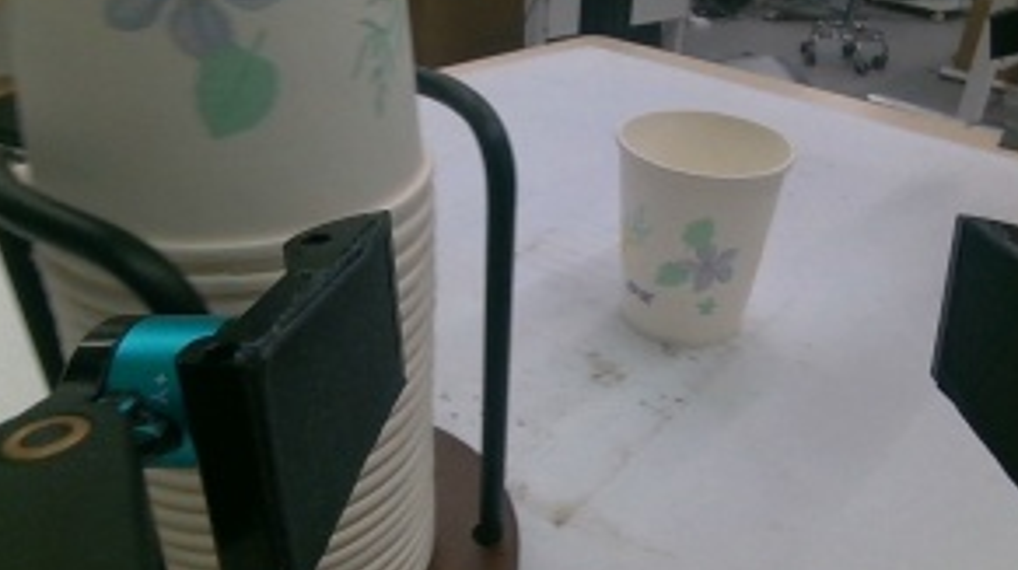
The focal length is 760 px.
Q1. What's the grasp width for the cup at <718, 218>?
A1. approximately 55 millimetres

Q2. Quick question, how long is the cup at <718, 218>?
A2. approximately 99 millimetres

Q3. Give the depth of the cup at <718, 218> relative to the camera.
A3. approximately 277 millimetres

